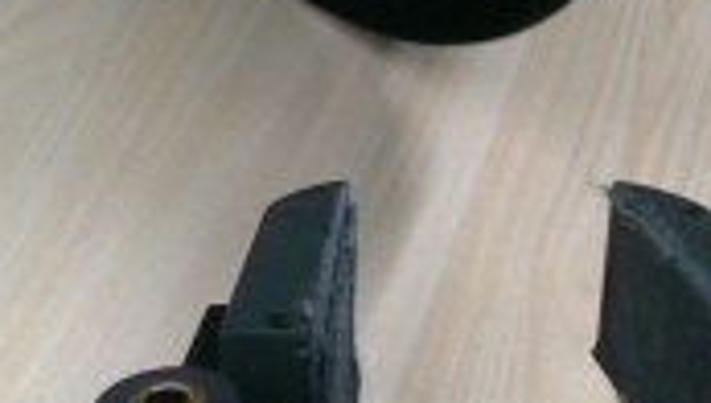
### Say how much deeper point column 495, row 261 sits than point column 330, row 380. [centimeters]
13.9 centimeters

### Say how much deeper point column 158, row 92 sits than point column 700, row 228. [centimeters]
16.7 centimeters

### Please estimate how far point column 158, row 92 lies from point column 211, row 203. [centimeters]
4.4 centimeters

